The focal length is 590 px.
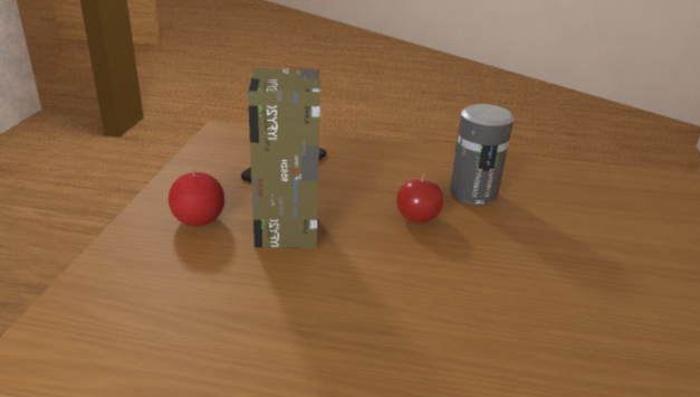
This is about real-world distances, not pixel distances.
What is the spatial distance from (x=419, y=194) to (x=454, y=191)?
0.10 m

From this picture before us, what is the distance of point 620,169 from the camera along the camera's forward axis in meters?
0.94

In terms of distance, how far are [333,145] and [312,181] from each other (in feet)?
1.00

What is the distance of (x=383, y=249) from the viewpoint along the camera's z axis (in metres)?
0.71

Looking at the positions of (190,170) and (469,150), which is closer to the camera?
(469,150)

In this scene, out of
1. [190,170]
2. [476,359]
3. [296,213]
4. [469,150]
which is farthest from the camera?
[190,170]

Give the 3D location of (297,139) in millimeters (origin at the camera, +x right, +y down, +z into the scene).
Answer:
(-56, -63, 637)

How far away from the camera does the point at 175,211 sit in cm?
70.9

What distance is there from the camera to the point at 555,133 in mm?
2619

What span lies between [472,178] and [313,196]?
0.24 metres

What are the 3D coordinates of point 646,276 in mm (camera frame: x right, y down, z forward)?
(336, 89, 696)

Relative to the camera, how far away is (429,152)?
95.6 cm

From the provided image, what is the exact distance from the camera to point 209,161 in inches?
35.21

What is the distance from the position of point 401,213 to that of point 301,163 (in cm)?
16.9

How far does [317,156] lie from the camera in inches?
25.53

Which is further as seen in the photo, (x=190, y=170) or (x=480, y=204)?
(x=190, y=170)

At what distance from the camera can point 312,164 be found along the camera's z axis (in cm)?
65.3
